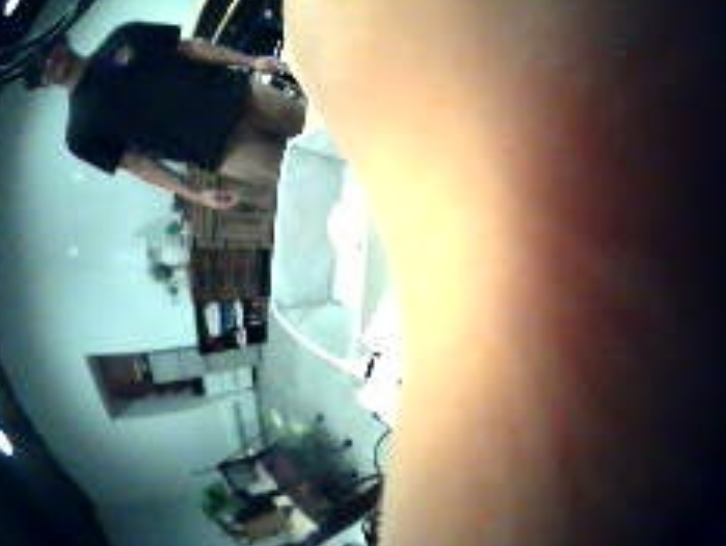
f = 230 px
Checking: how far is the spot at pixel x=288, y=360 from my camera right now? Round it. Maybe 244 cm.
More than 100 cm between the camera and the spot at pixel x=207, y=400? Yes
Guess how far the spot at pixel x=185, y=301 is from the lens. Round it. 205 cm.
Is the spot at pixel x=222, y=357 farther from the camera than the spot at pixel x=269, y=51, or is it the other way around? The spot at pixel x=222, y=357 is more distant.
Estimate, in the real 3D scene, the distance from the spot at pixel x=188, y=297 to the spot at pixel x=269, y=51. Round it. Looks like 263 cm.
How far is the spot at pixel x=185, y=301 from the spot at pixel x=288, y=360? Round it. About 121 cm.
